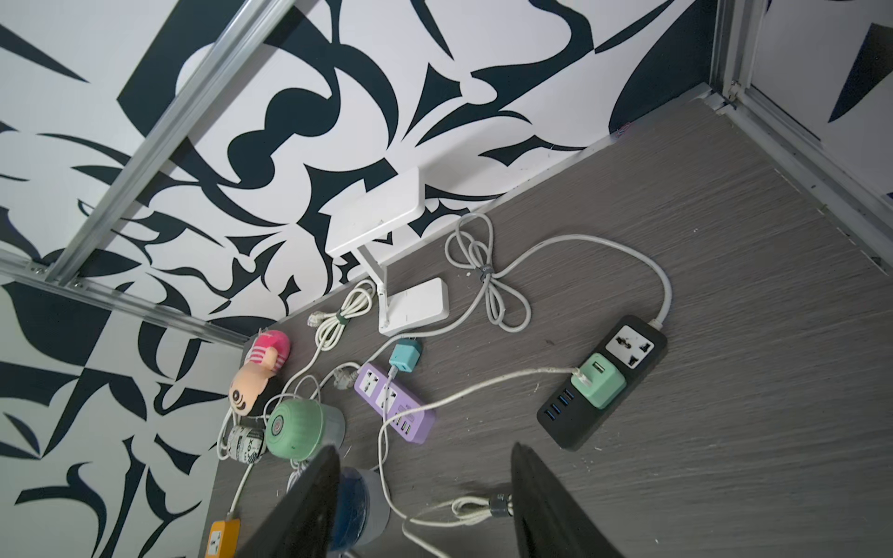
[request] Still short of the purple power strip at <414, 427> after the jaws advance 11 centimeters straight ahead? Write 1 for yes and 0 for no.
[reply] 1
[request] Operator check: the purple power strip at <414, 427> left or right of TCP?
[reply] Left.
